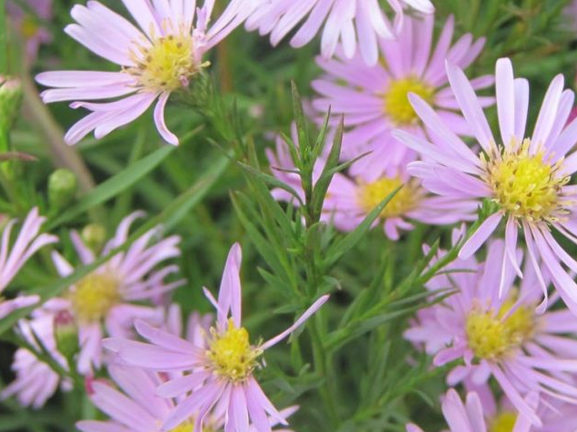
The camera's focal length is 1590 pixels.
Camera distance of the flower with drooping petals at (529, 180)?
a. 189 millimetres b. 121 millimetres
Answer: a
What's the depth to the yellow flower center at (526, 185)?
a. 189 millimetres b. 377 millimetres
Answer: a
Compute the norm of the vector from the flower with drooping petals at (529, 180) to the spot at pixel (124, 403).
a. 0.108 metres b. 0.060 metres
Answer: b
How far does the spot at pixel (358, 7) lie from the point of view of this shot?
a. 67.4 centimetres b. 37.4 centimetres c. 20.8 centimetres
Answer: c
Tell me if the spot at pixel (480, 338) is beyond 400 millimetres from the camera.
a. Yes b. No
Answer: b
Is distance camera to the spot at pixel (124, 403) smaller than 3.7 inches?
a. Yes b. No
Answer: b
